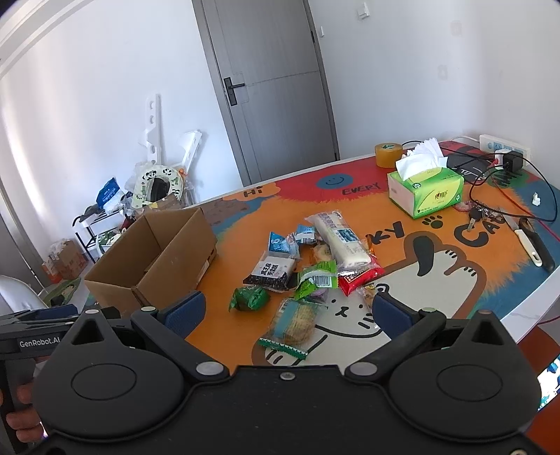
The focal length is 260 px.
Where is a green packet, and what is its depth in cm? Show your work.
Pixel: (250, 298)
Edges: (231, 298), (269, 298)
Span in the image = 269 − 231 = 38 px
Physical span ≈ 5.1 cm
Depth = focal length × physical span / span in the image = 260 × 5.1 / 38 = 34.9 cm
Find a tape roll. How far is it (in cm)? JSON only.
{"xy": [389, 154], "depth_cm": 63.3}
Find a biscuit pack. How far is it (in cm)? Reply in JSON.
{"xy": [294, 324], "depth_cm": 29.3}
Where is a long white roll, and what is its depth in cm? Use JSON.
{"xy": [341, 240], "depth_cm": 35.5}
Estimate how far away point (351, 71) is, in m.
1.39
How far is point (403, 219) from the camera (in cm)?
44.9
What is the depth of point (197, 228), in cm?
42.1
